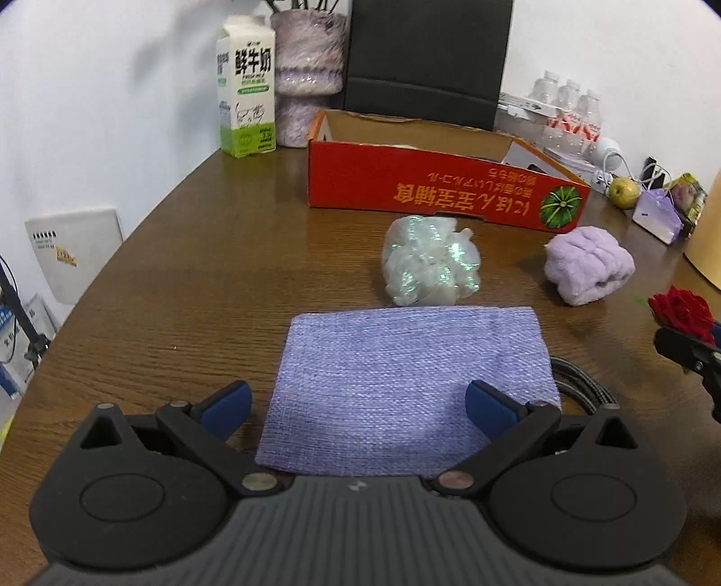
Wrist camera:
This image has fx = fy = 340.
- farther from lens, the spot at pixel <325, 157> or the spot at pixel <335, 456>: spot at pixel <325, 157>
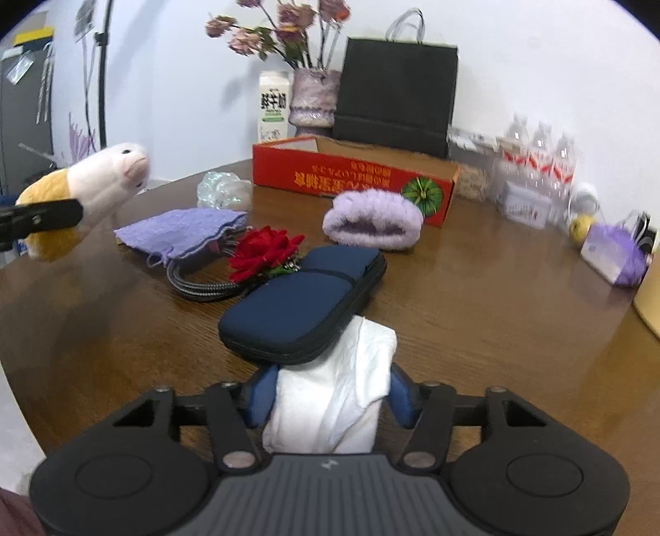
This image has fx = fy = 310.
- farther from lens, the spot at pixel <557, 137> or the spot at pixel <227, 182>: spot at pixel <557, 137>
